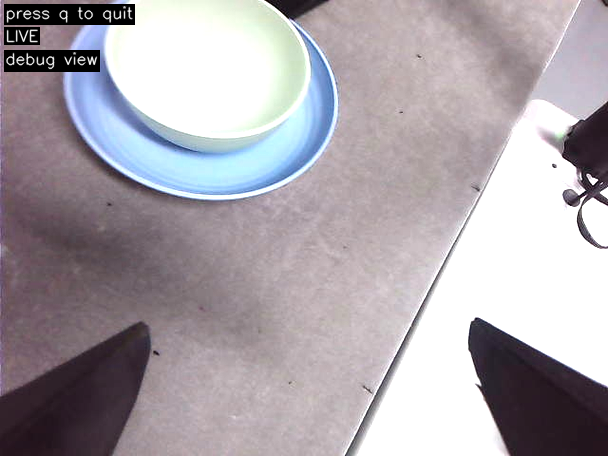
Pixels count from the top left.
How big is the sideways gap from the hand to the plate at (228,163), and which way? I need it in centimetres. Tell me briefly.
Roughly 7.2 centimetres to the left.

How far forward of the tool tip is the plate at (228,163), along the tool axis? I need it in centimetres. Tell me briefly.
Something like 26.0 centimetres.

